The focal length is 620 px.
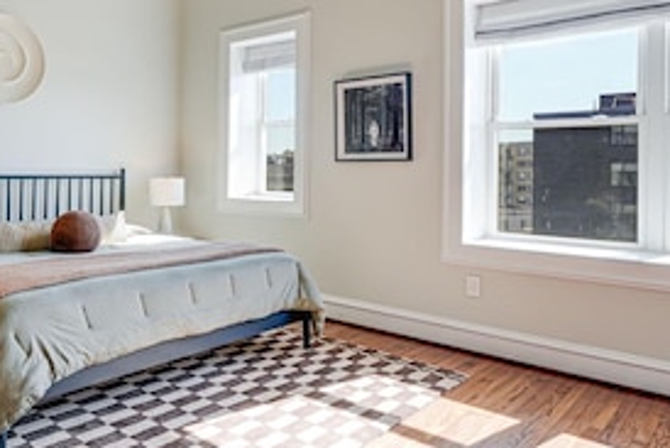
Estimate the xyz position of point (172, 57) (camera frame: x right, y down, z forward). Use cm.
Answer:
(-146, -148, 519)

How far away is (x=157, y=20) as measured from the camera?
502cm

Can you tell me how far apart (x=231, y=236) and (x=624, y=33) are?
3.06 metres

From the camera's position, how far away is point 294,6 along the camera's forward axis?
14.7 ft

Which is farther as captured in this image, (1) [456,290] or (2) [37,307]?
(1) [456,290]

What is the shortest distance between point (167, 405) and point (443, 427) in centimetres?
124

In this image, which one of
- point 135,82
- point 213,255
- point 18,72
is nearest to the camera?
point 213,255

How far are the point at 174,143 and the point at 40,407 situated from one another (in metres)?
3.01

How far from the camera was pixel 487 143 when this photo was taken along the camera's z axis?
3962 mm

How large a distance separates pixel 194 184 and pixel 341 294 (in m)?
1.70

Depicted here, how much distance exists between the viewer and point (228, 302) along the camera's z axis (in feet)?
10.5

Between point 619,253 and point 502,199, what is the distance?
2.32ft

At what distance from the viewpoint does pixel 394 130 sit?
4.06 metres

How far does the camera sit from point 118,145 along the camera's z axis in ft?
15.8

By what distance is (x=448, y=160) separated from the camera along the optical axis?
3.88 metres

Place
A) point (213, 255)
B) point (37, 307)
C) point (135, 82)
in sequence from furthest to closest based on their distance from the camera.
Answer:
point (135, 82), point (213, 255), point (37, 307)

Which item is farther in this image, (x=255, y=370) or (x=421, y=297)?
(x=421, y=297)

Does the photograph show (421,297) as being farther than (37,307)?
Yes

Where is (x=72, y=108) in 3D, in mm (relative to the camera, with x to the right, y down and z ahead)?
(-2038, -889, 4433)

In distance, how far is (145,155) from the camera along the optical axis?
5.06 m

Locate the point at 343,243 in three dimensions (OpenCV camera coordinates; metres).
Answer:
(0.02, 0.12, 4.40)

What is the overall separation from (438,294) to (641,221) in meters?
1.17

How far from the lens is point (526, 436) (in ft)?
9.30
